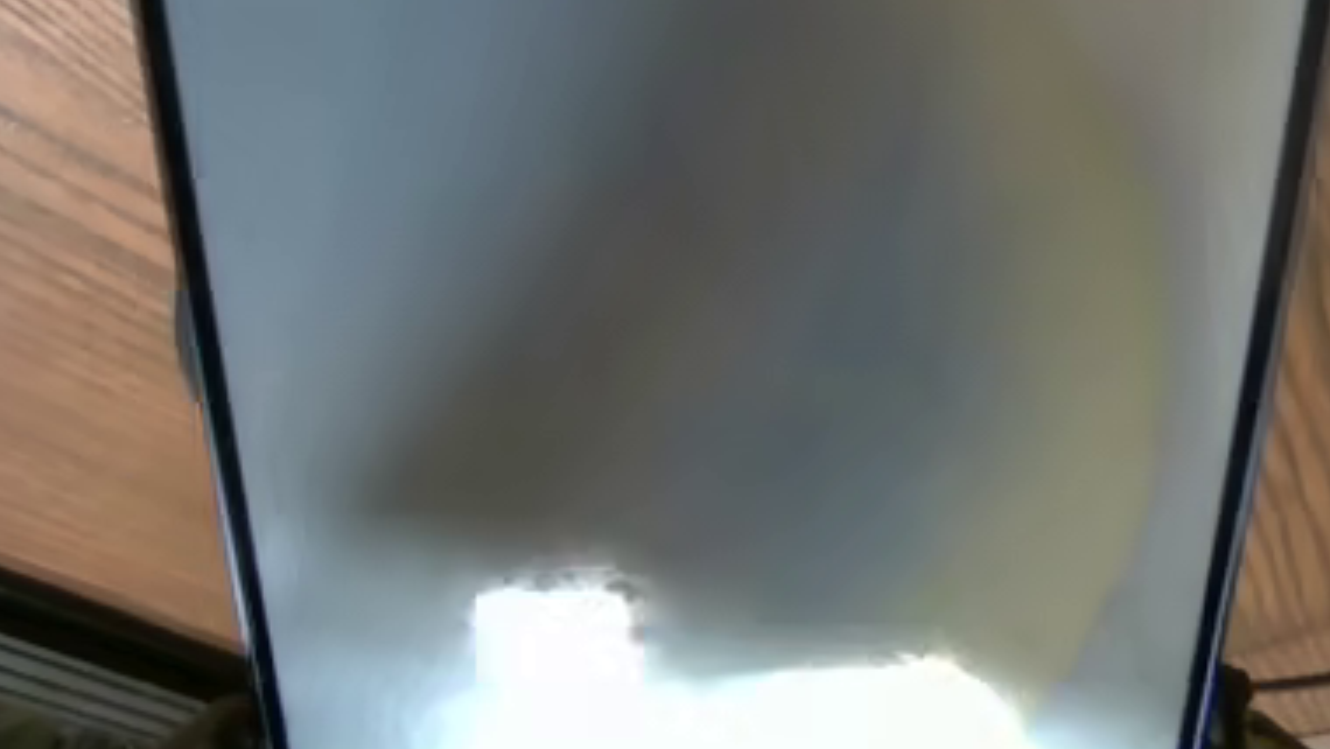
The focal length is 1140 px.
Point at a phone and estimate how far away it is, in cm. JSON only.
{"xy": [736, 61], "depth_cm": 6.6}
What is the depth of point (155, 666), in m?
0.38
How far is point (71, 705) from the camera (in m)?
0.38
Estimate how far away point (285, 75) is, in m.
0.07
